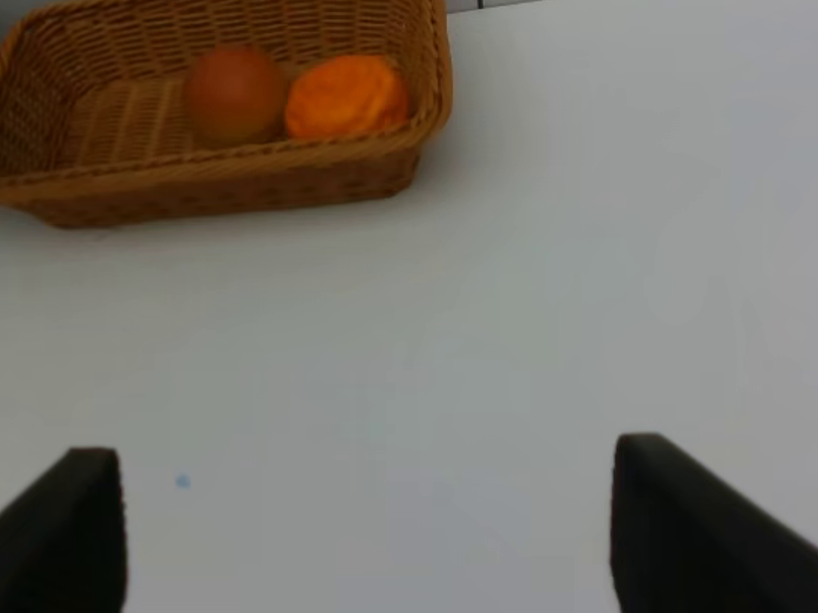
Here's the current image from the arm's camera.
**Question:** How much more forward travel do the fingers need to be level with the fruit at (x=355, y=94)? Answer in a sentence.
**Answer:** Only counting the approach direction, the fruit at (x=355, y=94) is forward of the fingertip plane by 16.2 inches.

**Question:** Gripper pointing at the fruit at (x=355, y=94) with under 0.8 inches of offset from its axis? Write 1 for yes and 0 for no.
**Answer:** 0

